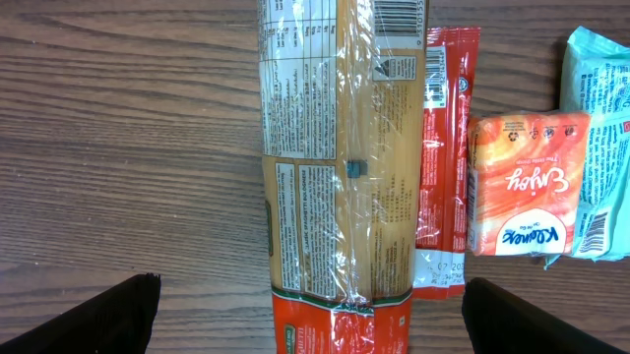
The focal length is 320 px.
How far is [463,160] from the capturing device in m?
0.174

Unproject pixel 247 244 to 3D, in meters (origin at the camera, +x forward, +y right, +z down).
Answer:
(0.208, -0.042, 0.045)

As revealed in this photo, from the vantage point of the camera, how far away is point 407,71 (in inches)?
5.94

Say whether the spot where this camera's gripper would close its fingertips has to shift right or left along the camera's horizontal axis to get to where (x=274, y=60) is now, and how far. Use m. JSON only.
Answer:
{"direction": "left", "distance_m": 0.018}

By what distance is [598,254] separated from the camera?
0.582 ft

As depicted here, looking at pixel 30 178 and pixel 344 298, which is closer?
pixel 344 298

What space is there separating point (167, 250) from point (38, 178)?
9.6 cm

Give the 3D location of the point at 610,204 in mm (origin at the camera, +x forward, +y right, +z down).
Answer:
(166, 157, 15)

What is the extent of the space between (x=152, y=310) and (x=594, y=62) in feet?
0.693

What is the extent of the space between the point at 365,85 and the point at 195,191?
0.404ft

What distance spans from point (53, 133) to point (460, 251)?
259 mm

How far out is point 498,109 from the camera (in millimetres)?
178

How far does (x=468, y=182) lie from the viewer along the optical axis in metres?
0.176

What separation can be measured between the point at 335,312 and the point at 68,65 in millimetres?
213

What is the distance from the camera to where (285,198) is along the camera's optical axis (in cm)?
17.0

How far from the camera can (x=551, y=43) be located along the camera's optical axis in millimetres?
168

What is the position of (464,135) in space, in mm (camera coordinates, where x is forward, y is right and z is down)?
(171, 82, -22)

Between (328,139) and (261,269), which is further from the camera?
(261,269)

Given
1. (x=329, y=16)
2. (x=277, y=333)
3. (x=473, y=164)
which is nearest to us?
(x=329, y=16)

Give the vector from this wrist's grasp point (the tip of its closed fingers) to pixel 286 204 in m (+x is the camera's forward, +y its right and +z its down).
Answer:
(0.076, -0.013, -0.020)

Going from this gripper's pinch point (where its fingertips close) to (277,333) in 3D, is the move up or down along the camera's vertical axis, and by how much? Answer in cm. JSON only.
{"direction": "down", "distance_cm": 6.2}

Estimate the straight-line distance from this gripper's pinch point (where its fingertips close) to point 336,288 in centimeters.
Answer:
8.5

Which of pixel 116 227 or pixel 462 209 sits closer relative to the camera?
pixel 462 209

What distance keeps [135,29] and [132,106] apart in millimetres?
44

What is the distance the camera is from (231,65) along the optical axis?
0.182 m

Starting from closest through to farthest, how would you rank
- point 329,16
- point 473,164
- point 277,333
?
point 329,16 → point 473,164 → point 277,333

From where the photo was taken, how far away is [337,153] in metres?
0.156
